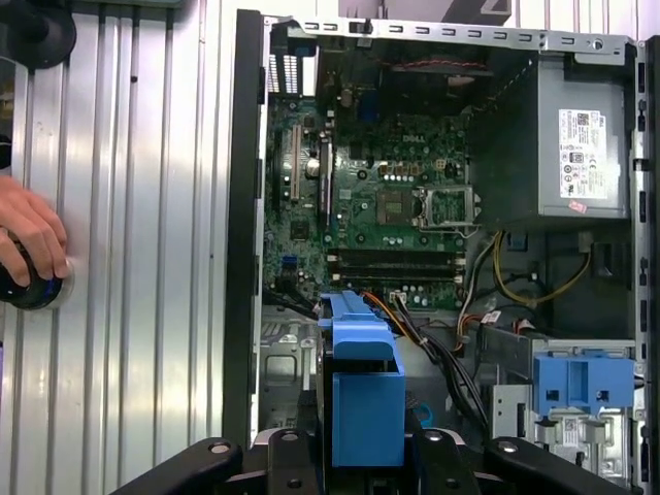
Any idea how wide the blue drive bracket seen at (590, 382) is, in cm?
about 4.6 centimeters
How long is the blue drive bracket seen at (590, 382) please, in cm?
about 8.4 centimeters
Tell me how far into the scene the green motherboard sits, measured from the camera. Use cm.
about 47.9 centimeters
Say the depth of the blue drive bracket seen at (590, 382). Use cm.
about 32.9 centimeters
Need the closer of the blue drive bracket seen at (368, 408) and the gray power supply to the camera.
the blue drive bracket
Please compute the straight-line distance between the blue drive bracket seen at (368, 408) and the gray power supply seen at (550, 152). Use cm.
about 32.3 centimeters
